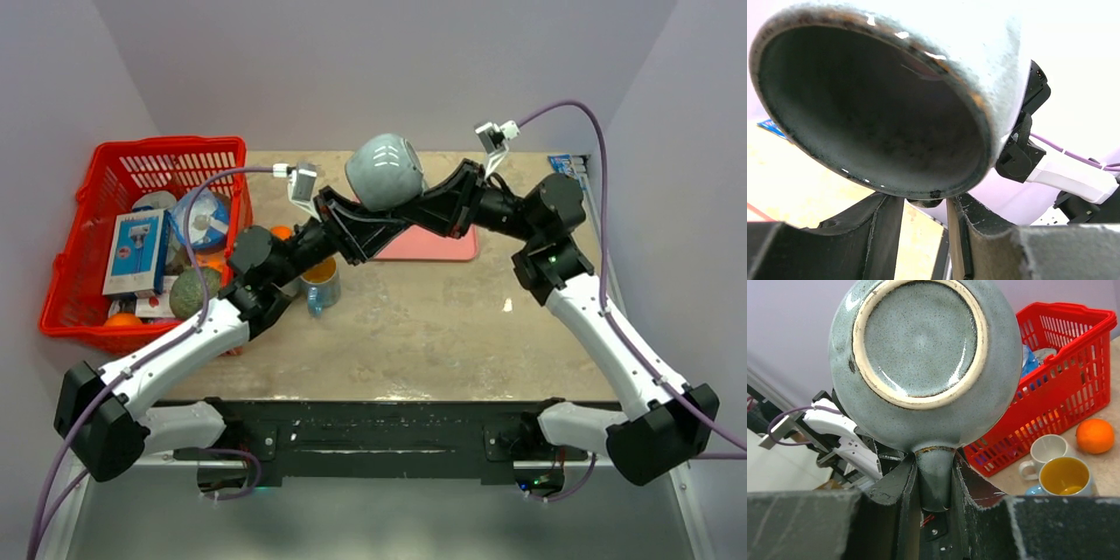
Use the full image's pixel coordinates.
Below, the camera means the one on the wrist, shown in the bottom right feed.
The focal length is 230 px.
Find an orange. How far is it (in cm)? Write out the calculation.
Location: (1095, 436)
Opposite edges: (1095, 418), (1095, 454)
Size in the image = 454 - 418 = 36 px
Real size ≈ 7.9 cm
Distance from the camera = focal length · real size / size in the image = 230 · 7.9 / 36 = 50.5 cm
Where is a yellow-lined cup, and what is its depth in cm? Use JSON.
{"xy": [1065, 477], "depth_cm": 45.8}
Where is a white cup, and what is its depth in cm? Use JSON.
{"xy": [1047, 451], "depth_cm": 52.6}
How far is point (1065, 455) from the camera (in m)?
0.46
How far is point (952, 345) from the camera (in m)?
0.09
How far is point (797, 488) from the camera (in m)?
2.69
